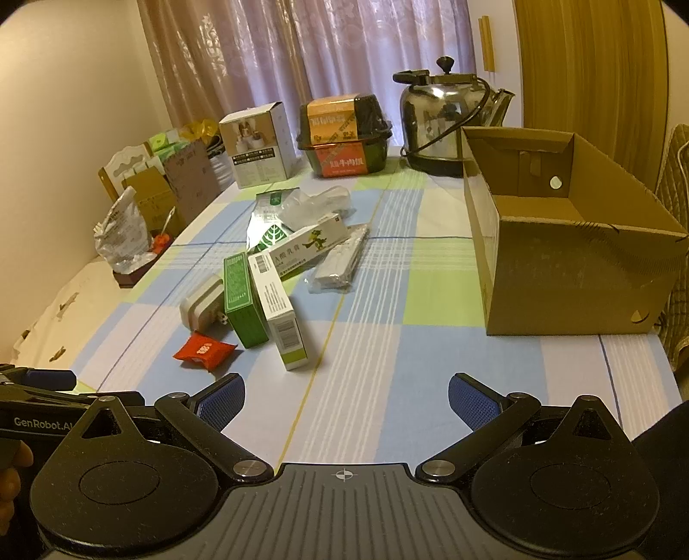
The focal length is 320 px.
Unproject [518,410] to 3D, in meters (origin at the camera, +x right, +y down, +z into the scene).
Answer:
(0.047, 0.030, 0.074)

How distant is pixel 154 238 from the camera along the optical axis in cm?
123.0

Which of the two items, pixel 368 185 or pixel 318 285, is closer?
pixel 318 285

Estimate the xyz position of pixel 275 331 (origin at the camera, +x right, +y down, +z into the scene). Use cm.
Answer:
(-6.1, 2.9, 28.0)

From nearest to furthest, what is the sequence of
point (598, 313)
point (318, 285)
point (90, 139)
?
point (598, 313) → point (318, 285) → point (90, 139)

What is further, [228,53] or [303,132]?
[228,53]

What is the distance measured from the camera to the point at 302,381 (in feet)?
0.99

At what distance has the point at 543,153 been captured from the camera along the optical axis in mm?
430

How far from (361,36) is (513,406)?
1741mm

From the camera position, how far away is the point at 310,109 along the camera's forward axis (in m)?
0.58

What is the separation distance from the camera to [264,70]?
1347mm

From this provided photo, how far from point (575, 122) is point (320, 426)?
2.994 ft

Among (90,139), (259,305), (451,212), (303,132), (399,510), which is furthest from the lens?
(90,139)

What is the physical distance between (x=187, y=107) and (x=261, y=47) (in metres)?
0.69

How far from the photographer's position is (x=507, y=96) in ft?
1.38

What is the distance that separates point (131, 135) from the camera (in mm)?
1521

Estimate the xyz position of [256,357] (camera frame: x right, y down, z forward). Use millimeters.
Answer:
(-95, 63, 334)

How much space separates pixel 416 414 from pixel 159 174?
134.1cm

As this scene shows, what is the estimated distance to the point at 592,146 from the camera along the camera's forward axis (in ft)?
1.10

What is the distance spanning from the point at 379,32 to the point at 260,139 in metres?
1.12

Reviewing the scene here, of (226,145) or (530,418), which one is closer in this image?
(530,418)

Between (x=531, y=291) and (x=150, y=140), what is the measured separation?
5.840ft

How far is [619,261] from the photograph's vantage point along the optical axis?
0.20 m
